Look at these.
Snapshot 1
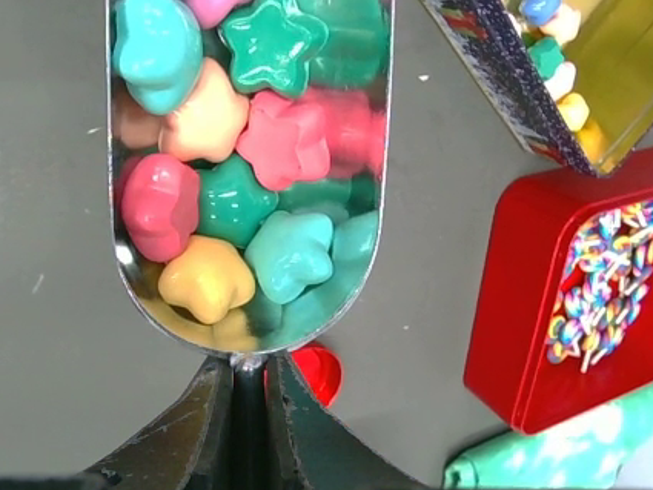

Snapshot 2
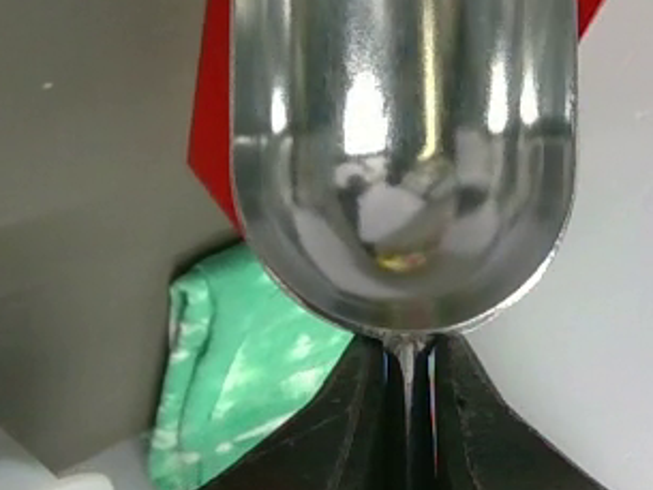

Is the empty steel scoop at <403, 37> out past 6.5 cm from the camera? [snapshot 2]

yep

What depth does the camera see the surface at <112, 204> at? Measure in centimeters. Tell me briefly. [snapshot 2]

It's about 39.7 cm away.

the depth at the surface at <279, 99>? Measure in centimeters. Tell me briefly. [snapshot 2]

11.2 cm or so.

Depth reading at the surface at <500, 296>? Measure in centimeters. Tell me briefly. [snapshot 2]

Looks like 12.1 cm.

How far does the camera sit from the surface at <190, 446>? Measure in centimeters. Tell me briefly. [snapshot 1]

About 8.4 cm from the camera.

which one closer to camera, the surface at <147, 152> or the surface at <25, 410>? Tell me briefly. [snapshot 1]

The surface at <147, 152> is closest.

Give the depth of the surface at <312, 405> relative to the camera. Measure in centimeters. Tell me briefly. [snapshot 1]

Looks like 10.4 cm.

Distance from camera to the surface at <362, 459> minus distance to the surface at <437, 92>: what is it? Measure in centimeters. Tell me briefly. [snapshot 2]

Estimated -2.2 cm.

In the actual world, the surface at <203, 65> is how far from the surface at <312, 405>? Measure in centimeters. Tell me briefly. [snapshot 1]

7.6 cm or so.

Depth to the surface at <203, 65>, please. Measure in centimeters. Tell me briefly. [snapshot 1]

13.2 cm, roughly.

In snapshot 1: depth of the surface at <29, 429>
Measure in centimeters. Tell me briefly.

Somewhere near 30.3 cm.

